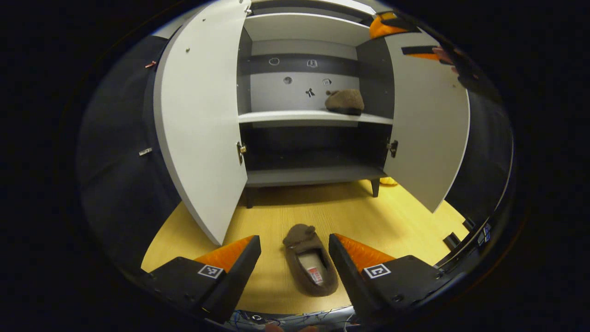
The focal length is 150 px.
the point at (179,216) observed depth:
0.395 m
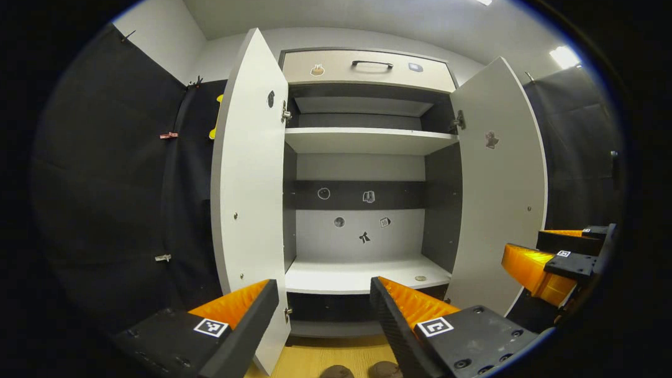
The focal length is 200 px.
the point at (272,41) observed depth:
0.967 m
